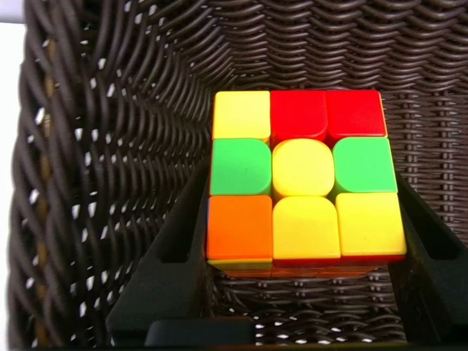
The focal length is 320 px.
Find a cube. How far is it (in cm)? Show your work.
Pixel: (241, 177)
Edge pixels: (211, 167), (271, 167)
Size in pixels = 271 - 211 = 60 px
True size ≈ 1.9 cm
Depth = focal length × true size / size in pixels = 320 × 1.9 / 60 = 10.1 cm
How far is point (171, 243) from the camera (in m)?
0.09
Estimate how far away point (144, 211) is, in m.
0.13
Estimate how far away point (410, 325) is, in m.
0.09
